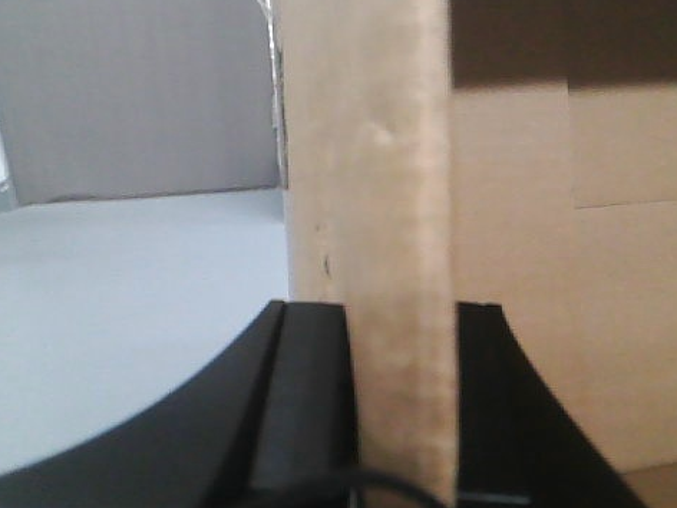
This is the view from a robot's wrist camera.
In this picture, how far from the camera is the spot at pixel (337, 478), in inches? Tell me briefly. The depth is 3.1 in.
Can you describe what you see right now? A tan upright piece stands close to the camera in front of dark gripper-like parts, with brown cardboard-like panels on the right and a pale surface with a grey panel behind it on the left.
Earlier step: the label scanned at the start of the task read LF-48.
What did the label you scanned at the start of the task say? It said LF-48.
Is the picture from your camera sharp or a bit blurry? It is a bit blurry, with soft edges and little fine detail.
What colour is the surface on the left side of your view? It is a pale bluish white.
